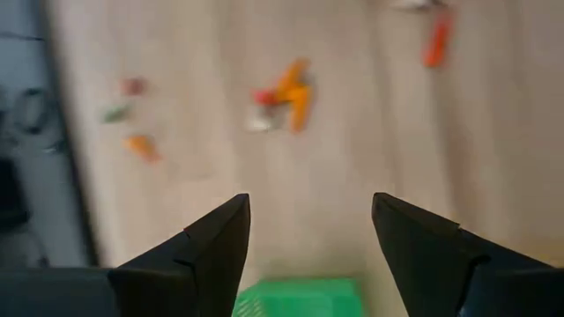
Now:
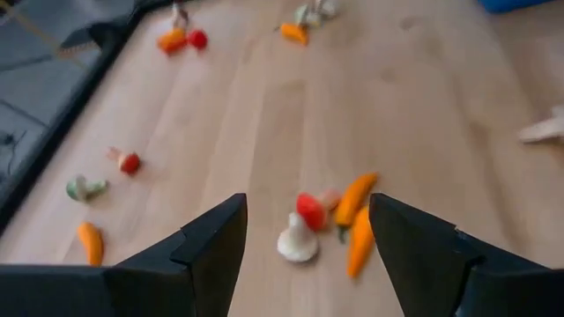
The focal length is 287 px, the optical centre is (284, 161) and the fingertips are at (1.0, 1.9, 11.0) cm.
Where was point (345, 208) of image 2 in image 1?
[287, 89]
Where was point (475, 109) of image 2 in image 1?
out of view
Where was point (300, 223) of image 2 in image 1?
[262, 107]
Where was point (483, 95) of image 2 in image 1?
out of view
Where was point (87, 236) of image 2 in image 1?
[136, 144]
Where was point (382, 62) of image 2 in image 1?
out of view
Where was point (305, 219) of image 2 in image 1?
[264, 104]
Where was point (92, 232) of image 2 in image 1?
[136, 141]
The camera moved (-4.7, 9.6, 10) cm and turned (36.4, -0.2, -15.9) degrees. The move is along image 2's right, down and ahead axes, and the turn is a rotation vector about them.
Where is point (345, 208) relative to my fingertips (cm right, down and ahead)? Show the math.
In image 1: (287, 89)
Lens distortion: small
Corrected for the turn = (287, 89) rotated by (-36.4, 0.2, 15.9) degrees = (282, 280)
Disparity in y = 280 − 208 = 72 px
Pixels from centre = 280 − 161 = 119 px
Depth = (focal length × move down − pixels from centre × move ahead) ÷ disparity = (287 × 9.6 − 119 × 10) ÷ 72 = (2755.2 − 1190) ÷ 72 = 1565.2 ÷ 72 = 21.7 cm
Right of the camera = (x − centre x) × depth ÷ focal length = (345 − 284) × 21.7 ÷ 287 = 4.6 cm
Down from the camera = (y − centre y) × depth ÷ focal length = (208 − 161) × 21.7 ÷ 287 = 3.6 cm
From the fingertips = (right, down, depth) − fingertips = (4.6, 3.6, 21.7) − (1.0, 1.9, 11.0) = (3.6, 1.7, 10.7) cm
Between the fingers? no
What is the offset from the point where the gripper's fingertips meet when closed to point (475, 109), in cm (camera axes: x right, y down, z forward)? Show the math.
In image 1: out of view, so can't triangulate
Depth ≈ 23.7 cm
Right of the camera ≈ 16.0 cm
Down from the camera ≈ -4.4 cm
From the fingertips = (right, down, depth) − fingertips = (16.0, -4.4, 23.7) − (1.0, 1.9, 11.0) = (15.0, -6.3, 12.7) cm
Between the fingers? no
